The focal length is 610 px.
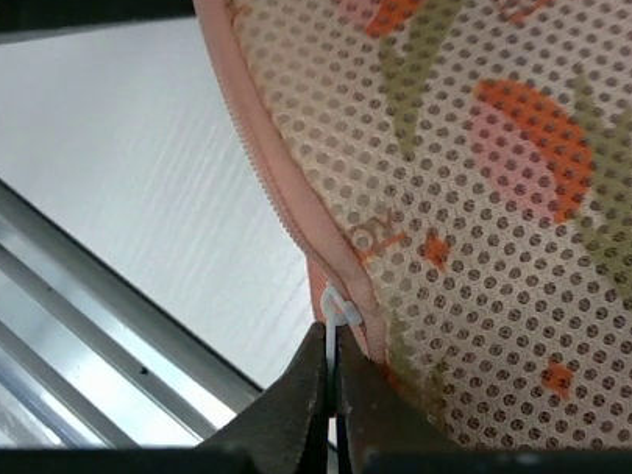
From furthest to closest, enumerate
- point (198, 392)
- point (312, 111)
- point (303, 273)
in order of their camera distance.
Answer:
1. point (198, 392)
2. point (303, 273)
3. point (312, 111)

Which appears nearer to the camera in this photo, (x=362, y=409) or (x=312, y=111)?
(x=362, y=409)

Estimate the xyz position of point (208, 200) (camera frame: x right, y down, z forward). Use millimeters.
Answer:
(-40, -13, 228)

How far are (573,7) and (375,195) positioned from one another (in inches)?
2.17

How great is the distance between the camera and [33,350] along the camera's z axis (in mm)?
266

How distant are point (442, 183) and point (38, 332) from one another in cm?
21.4

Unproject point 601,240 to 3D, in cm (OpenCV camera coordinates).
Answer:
(5.2, 0.1, 10.9)

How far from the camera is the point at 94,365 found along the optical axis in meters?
0.253

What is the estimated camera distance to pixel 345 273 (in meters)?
0.111

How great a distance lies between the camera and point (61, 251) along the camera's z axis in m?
0.260

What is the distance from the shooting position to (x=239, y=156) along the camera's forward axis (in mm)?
222

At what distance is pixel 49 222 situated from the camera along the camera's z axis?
0.869 ft

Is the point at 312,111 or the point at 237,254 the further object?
the point at 237,254

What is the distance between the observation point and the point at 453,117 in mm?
117

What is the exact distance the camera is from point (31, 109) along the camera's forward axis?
10.34 inches

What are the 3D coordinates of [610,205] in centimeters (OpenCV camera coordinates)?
(5.4, -0.6, 11.0)

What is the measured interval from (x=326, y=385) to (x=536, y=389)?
0.123 ft

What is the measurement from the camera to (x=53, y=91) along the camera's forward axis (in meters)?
0.258

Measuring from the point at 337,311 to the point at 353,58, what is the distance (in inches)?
1.95

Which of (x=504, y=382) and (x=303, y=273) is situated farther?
(x=303, y=273)

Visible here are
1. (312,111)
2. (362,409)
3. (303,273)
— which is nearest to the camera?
(362,409)

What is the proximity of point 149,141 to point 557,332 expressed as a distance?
7.03 inches

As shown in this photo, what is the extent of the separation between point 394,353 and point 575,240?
0.040 meters
